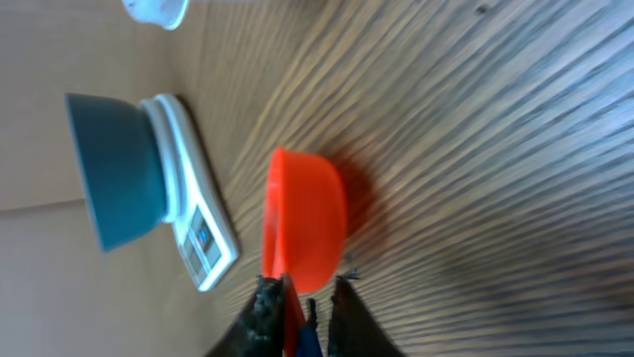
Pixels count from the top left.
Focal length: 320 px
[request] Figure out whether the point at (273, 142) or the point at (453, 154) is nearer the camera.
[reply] The point at (453, 154) is closer.
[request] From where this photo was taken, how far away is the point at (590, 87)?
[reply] I'd estimate 7.4 cm.
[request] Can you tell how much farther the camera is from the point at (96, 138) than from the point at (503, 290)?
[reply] Estimated 17.1 cm.
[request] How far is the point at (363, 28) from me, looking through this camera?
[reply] Its depth is about 12.7 cm.
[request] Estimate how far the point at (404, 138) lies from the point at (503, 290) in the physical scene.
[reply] Straight line: 6.0 cm.
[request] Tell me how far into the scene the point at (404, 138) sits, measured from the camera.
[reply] It's about 12.0 cm away.
